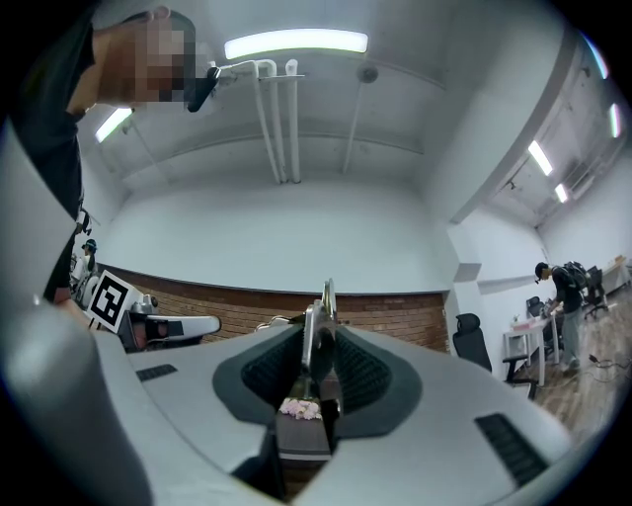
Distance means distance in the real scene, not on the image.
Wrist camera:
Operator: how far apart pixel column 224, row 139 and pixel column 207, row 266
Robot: 5.6 feet
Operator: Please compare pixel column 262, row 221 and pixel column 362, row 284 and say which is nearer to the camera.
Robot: pixel column 362, row 284
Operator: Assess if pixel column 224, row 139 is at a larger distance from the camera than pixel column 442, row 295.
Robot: yes
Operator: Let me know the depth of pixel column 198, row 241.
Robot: 4.4 feet
